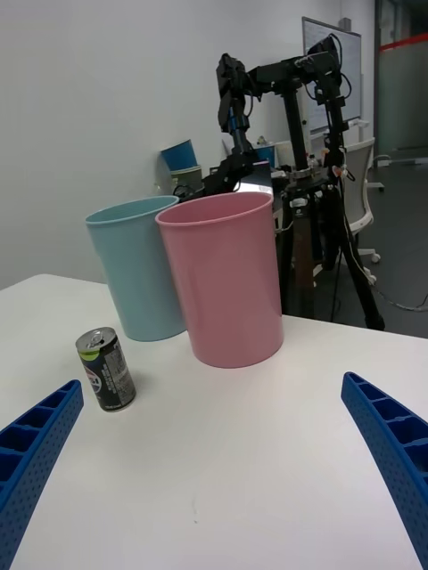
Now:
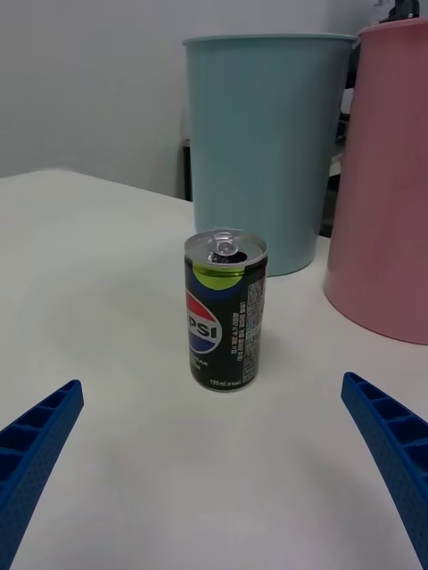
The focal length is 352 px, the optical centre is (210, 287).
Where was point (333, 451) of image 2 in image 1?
[158, 431]
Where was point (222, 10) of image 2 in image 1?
[168, 112]
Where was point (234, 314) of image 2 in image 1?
[102, 370]
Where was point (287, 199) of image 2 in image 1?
[157, 294]
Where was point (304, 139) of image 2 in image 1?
[155, 262]
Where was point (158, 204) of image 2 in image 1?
[108, 295]
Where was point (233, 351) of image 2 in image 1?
[109, 388]
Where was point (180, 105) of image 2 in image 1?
[145, 191]
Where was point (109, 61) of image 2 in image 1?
[79, 173]
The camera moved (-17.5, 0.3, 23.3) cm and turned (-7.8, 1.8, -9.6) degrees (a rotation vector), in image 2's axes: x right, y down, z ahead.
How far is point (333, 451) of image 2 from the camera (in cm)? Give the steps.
Match in image 1: (158, 431)
Lens distortion: small
Corrected for the turn = (158, 431) rotated by (7.8, -1.8, 9.6) degrees = (131, 368)
Disparity in x = 131 - 333 = -202 px
Pixels from centre = 131 - 210 = -79 px
Depth = (focal length * move right - pixels from centre * move ahead) / disparity = (352 * (-17.5) - (-79) * 23.3) / (-202) = (-6160 - (-1840.7)) / (-202) = -4319.3 / (-202) = 21.4 cm
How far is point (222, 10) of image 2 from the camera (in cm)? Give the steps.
Match in image 1: (168, 112)
Lens distortion: too large to triangulate
Estimated depth ≈ 174.7 cm
